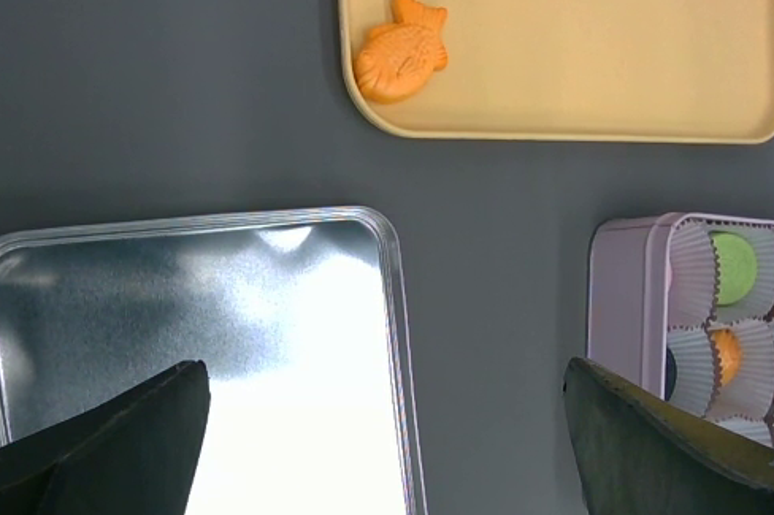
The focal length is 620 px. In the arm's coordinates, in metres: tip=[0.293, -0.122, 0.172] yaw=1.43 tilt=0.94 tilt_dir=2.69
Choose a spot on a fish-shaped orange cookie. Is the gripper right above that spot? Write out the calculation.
Fish-shaped orange cookie: at (402, 53)
Going straight down, the gripper lands at: (263, 340)
Offset right in the image ~ 0.062 m
Offset up in the image ~ 0.135 m
Image right, in the arm's axes = (cos(yaw), sin(yaw)) = (cos(1.43), sin(1.43)) = (0.140, 0.990)
Image up, in the arm's axes = (-sin(yaw), cos(yaw)) = (-0.990, 0.140)
Move = offset right * image right + offset up * image up = 0.062 * (0.140, 0.990) + 0.135 * (-0.990, 0.140) = (-0.125, 0.080) m
Target = tip + move = (0.293, -0.122) + (-0.125, 0.080) = (0.168, -0.042) m
Length of the move = sqrt((-0.125)**2 + 0.080**2) = 0.148 m
Lined up (within 0.02 m)? 0.148 >= 0.02, so no
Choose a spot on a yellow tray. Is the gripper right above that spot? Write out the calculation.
Yellow tray: at (666, 49)
Going straight down, the gripper lands at: (263, 340)
Offset right in the image ~ 0.246 m
Offset up in the image ~ 0.170 m
Image right, in the arm's axes = (cos(yaw), sin(yaw)) = (cos(1.43), sin(1.43)) = (0.140, 0.990)
Image up, in the arm's axes = (-sin(yaw), cos(yaw)) = (-0.990, 0.140)
Move = offset right * image right + offset up * image up = 0.246 * (0.140, 0.990) + 0.170 * (-0.990, 0.140) = (-0.134, 0.267) m
Target = tip + move = (0.293, -0.122) + (-0.134, 0.267) = (0.159, 0.145) m
Length of the move = sqrt((-0.134)**2 + 0.267**2) = 0.299 m
Lined up (within 0.02 m)? 0.299 >= 0.02, so no
